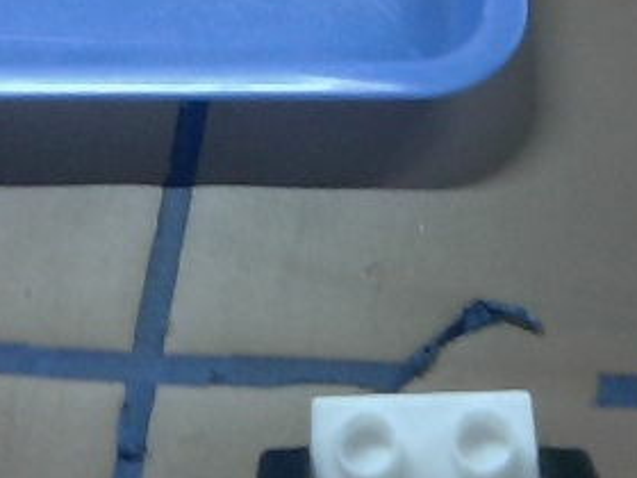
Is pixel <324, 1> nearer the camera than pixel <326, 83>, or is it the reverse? pixel <326, 83>
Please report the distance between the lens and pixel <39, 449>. 12.5 in
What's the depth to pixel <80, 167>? 14.2 in
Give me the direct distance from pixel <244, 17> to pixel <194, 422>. 6.0 in
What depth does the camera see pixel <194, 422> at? 12.5 in
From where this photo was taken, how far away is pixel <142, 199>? 13.9 in
